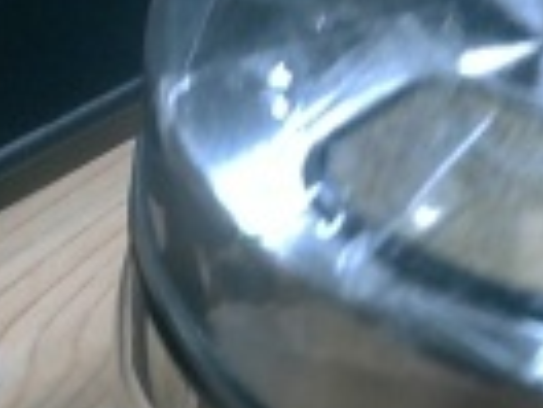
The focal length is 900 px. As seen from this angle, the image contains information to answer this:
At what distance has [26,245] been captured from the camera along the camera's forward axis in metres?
0.133

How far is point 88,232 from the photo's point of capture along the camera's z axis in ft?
0.444

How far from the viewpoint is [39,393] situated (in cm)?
11.3

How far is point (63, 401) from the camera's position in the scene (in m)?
0.112
